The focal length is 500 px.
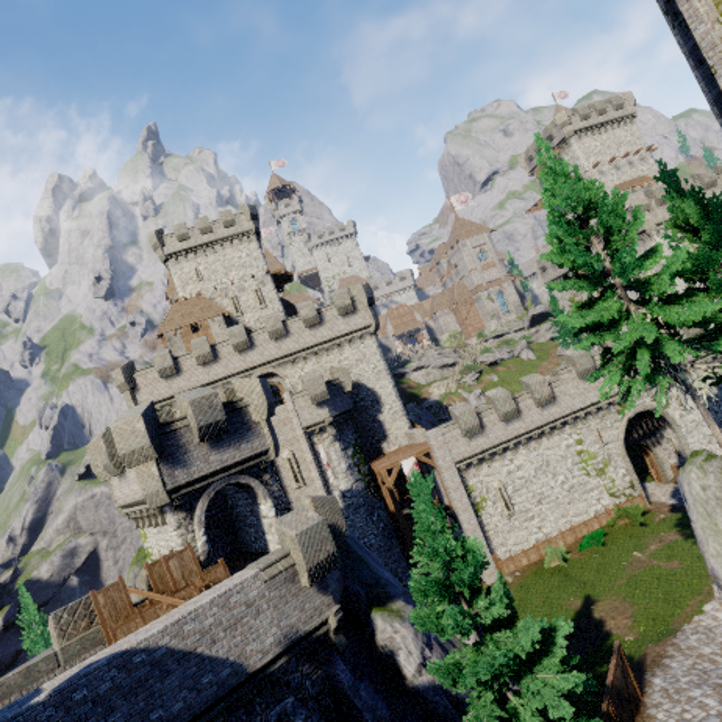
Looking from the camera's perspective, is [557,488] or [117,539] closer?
[557,488]

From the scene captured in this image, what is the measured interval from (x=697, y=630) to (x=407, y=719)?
14242mm

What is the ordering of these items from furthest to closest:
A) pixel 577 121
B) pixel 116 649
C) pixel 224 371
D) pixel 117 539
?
1. pixel 117 539
2. pixel 577 121
3. pixel 224 371
4. pixel 116 649

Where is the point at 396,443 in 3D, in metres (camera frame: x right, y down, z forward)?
(2.81, 6.64, 41.57)

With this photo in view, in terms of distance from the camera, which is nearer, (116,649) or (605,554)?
(116,649)

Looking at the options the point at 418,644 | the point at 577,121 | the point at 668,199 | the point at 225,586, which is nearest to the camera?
the point at 225,586

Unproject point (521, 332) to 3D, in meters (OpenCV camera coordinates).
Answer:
(25.01, -4.73, 78.97)

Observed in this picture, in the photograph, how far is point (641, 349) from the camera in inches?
685

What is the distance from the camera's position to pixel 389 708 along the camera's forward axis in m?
17.6

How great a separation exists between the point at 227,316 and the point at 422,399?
31123mm

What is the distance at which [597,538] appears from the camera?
112 ft

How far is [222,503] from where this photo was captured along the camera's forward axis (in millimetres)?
25121

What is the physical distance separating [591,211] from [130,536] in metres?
75.5

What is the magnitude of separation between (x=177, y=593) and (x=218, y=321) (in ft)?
116

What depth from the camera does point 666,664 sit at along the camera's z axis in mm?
20968

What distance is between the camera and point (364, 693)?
685 inches

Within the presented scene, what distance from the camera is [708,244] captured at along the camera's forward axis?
19894 millimetres

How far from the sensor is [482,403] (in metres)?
65.7

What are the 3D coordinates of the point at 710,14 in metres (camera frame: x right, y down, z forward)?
(8.90, -8.86, 12.54)

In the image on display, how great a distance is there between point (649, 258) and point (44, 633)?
2253 inches

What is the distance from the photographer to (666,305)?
57.1 ft

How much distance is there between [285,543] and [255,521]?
6.26 m
